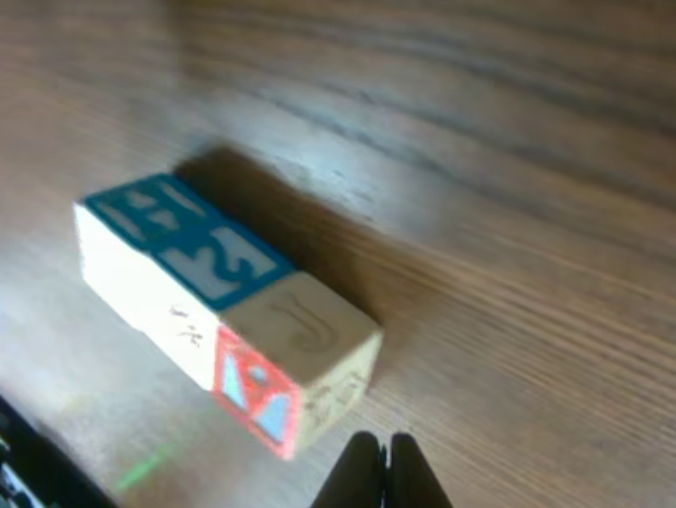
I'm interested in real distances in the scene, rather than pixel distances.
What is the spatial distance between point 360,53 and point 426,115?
2.0cm

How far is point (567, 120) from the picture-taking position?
0.305ft

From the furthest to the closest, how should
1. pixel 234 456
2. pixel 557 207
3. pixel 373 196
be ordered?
pixel 234 456, pixel 373 196, pixel 557 207

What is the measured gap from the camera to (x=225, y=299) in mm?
141

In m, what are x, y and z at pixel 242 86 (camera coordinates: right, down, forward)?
(-0.024, -0.043, 0.145)

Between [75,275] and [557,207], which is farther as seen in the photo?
[75,275]

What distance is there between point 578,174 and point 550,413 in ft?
0.180

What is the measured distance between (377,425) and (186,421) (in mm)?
125

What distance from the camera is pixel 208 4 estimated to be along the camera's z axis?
142 mm

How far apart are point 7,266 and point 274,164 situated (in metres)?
0.260

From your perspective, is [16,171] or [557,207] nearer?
[557,207]

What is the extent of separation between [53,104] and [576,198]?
0.656ft

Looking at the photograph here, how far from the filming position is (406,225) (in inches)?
4.97

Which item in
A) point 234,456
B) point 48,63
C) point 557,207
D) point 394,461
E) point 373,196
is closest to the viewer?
point 394,461

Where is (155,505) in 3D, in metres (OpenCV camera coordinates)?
(-0.108, 0.150, 0.336)

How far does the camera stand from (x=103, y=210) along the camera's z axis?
6.31 inches

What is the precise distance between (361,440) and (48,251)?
0.247 metres

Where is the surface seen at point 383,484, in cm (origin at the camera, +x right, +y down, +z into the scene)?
(0.7, 3.3, 7.9)

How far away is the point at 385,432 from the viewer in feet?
0.528

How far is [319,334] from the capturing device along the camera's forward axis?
13.7 centimetres

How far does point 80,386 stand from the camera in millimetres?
337

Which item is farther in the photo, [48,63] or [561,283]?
[48,63]

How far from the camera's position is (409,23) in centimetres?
10.6
